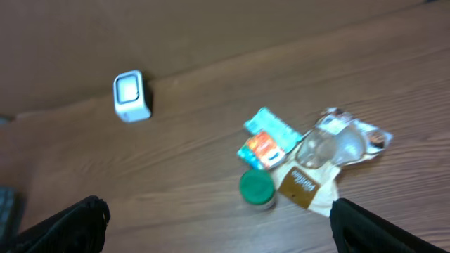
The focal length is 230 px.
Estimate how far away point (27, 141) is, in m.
0.77
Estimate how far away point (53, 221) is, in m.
0.07
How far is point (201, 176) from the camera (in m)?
0.55
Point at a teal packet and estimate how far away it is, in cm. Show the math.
Position in the image: (264, 121)
Edge pixels: (254, 116), (293, 147)
Apparent size = √((293 - 254)² + (147 - 116)²) = 50 px
True size ≈ 11.5 cm
Depth = focal length × true size / apparent size = 230 × 11.5 / 50 = 52.9 cm
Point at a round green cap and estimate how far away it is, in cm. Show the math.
Position in the image: (256, 186)
Edge pixels: (240, 187), (274, 187)
Apparent size = 274 - 240 = 34 px
True size ≈ 6.3 cm
Depth = focal length × true size / apparent size = 230 × 6.3 / 34 = 42.6 cm
